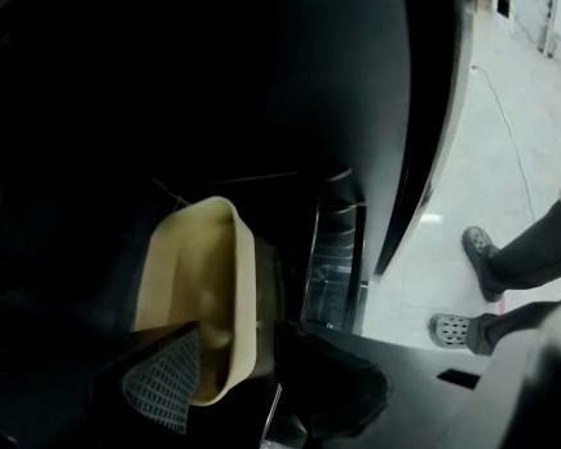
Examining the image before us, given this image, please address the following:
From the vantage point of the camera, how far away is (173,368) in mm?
61

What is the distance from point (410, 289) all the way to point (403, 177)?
2.180 ft

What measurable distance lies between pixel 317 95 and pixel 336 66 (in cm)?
2.5

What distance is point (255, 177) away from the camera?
23.5 cm

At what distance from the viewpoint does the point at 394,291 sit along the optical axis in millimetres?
687

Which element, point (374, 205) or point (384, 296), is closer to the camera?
point (374, 205)

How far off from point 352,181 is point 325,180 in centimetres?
3.0

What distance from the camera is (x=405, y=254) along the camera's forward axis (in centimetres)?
73.2

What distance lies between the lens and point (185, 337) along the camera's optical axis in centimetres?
7.2

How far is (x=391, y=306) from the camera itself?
2.197 feet

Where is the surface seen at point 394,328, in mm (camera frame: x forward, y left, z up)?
(634, -426, -363)

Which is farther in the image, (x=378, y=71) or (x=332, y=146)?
(x=332, y=146)

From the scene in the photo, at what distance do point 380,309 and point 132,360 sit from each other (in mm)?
804

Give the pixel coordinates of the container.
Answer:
[197, 285]

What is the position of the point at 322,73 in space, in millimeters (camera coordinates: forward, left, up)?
(113, -32, 99)

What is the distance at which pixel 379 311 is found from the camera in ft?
2.208

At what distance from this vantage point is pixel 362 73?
10.8cm

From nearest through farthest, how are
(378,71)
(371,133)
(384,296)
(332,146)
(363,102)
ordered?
1. (378,71)
2. (363,102)
3. (371,133)
4. (332,146)
5. (384,296)
